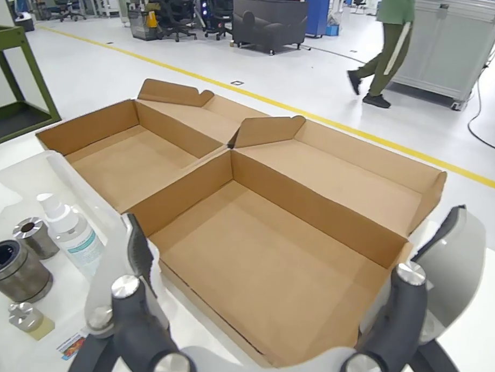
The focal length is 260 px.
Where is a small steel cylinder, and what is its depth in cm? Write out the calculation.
Location: (31, 231)
Opposite edges: (20, 222), (57, 252)
Size in pixels = √((57 − 20)² + (252 − 222)²) = 48 px
Real size ≈ 6.2 cm
Depth = focal length × real size ÷ size in pixels = 260 × 6.2 ÷ 48 = 33.6 cm
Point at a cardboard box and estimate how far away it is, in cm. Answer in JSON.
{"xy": [282, 231], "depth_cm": 40.9}
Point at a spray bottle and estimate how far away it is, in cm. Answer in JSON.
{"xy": [71, 231], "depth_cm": 27.8}
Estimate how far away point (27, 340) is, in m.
0.276
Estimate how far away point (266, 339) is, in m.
0.292
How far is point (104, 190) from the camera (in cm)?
45.6
